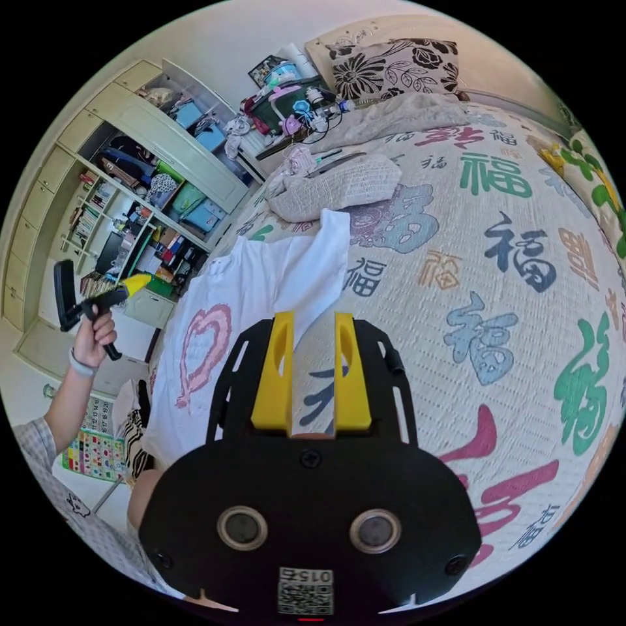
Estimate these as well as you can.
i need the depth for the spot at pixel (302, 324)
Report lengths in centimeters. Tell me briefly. Its depth is about 23.8 cm.
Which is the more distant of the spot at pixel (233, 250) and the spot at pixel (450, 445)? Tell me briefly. It would be the spot at pixel (233, 250).
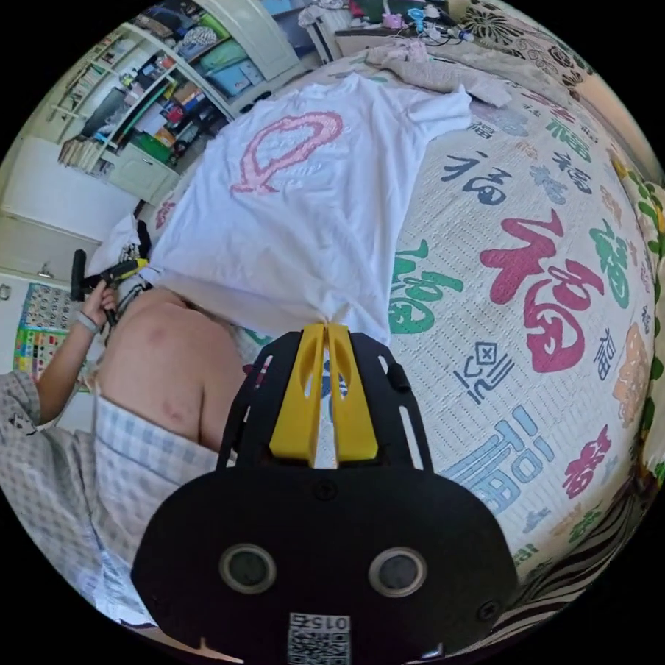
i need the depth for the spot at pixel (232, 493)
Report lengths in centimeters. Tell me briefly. Its depth is about 4.1 cm.
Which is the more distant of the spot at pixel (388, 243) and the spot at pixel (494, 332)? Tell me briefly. It would be the spot at pixel (388, 243).
